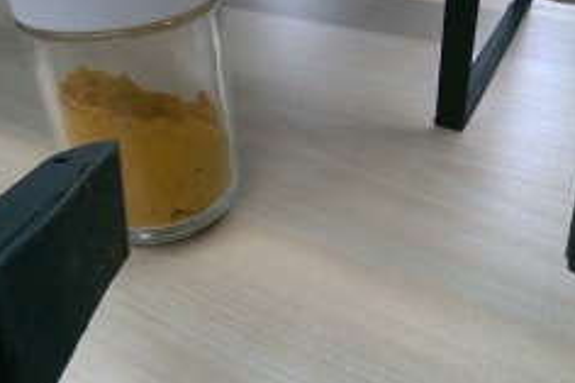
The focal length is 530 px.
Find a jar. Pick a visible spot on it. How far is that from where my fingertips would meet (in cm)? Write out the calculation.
Where the fingertips would meet: pixel (338, 170), depth ≈ 11.2 cm
Jar: pixel (135, 81), depth ≈ 16.8 cm
Forward = object depth - fingertip depth = 16.8 - 11.2 = 5.6 cm
Right of the fingertips ≈ -6.0 cm
Down from the fingertips ≈ -2.4 cm
Total distance = √(forward² + right² + down²) = √(5.6² + (-6.0)² + (-2.4)²) = 8.6 cm
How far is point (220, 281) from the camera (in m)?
0.18
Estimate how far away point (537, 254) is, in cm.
19.3
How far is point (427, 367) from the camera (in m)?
0.16
